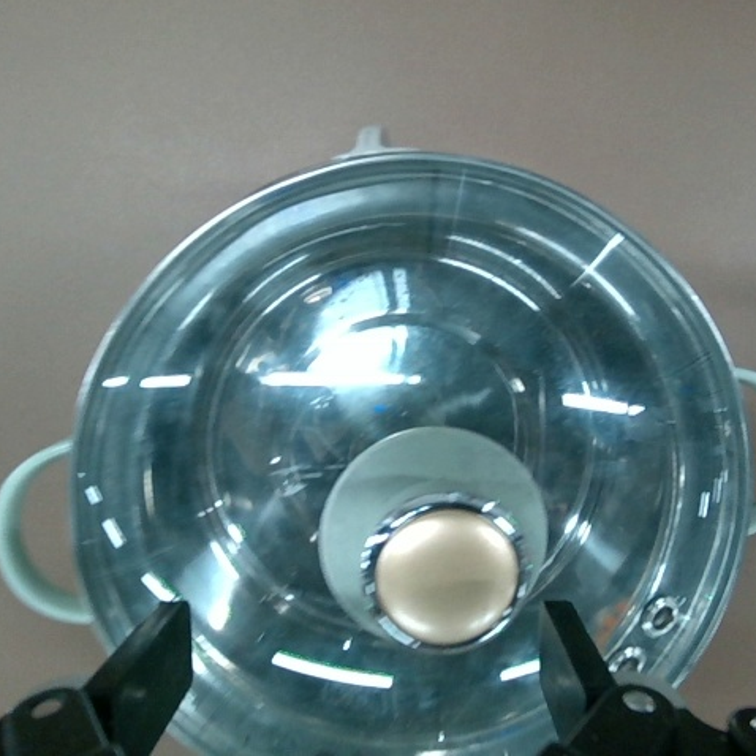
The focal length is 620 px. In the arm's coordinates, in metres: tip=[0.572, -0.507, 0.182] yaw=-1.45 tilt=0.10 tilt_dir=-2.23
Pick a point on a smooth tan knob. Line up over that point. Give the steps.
Smooth tan knob: at (448, 567)
Spot straight below the gripper: (366, 615)
Error right in the image ≈ 0.021 m
Error up in the image ≈ 0.016 m
Image right, in the arm's axes = (cos(yaw), sin(yaw)) = (cos(-1.45), sin(-1.45)) = (0.121, -0.993)
Image up, in the arm's axes = (-sin(yaw), cos(yaw)) = (0.993, 0.121)
Move = error right × image right + error up × image up = 0.021 × (0.121, -0.993) + 0.016 × (0.993, 0.121) = (0.018, -0.019) m
New position = tip + move = (0.572, -0.507) + (0.018, -0.019) = (0.590, -0.526) m
Distance to move = √(0.018² + (-0.019)²) = 0.026 m
Lined up before moving (within 0.02 m)? 0.026 ≥ 0.02, so no
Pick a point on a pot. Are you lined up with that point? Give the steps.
Pot: at (416, 400)
Spot straight below the gripper: (366, 615)
Error right in the image ≈ 0.018 m
Error up in the image ≈ 0.050 m
Image right, in the arm's axes = (cos(yaw), sin(yaw)) = (cos(-1.45), sin(-1.45)) = (0.121, -0.993)
Image up, in the arm's axes = (-sin(yaw), cos(yaw)) = (0.993, 0.121)
Move = error right × image right + error up × image up = 0.018 × (0.121, -0.993) + 0.050 × (0.993, 0.121) = (0.052, -0.012) m
New position = tip + move = (0.572, -0.507) + (0.052, -0.012) = (0.624, -0.519) m
Distance to move = √(0.052² + (-0.012)²) = 0.053 m
Lined up (within 0.02 m)? 0.053 ≥ 0.02, so no
